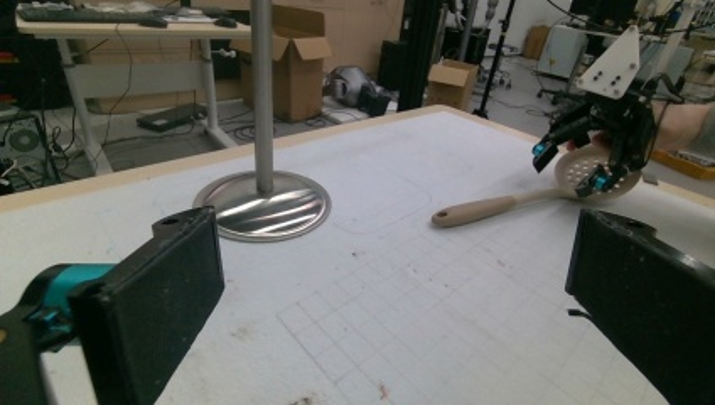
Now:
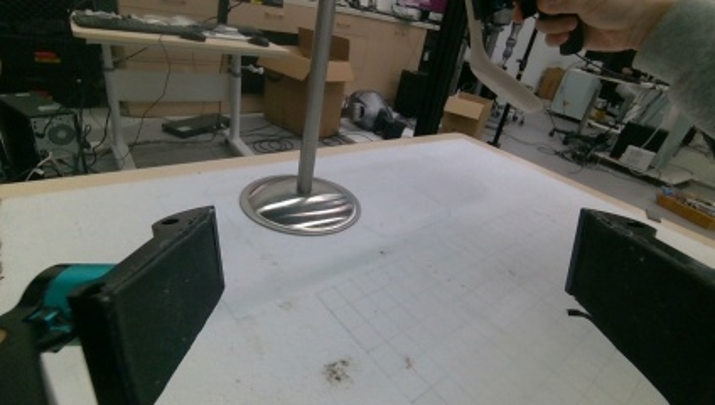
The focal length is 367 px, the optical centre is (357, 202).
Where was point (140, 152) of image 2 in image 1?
[116, 151]
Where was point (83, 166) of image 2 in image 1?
[54, 171]
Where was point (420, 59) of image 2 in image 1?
[401, 28]
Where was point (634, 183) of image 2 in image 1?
hidden
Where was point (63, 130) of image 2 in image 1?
[25, 136]
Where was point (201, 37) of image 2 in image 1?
[162, 23]
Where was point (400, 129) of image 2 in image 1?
[384, 103]
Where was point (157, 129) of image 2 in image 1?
[132, 124]
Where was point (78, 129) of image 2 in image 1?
[42, 133]
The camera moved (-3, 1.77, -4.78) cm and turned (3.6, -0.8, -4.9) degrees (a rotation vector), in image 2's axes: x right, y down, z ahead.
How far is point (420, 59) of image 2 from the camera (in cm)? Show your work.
In image 1: (401, 28)
Lens distortion: small
Without the rotation = (401, 28) rotated by (-3.6, 0.8, 4.9) degrees = (418, 60)
Shift in x = 418 - 420 = -2 px, too small to triangulate
Depth ≈ 365.4 cm
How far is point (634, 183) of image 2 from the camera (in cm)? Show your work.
In image 1: hidden, so can't triangulate
Depth ≈ 296.9 cm
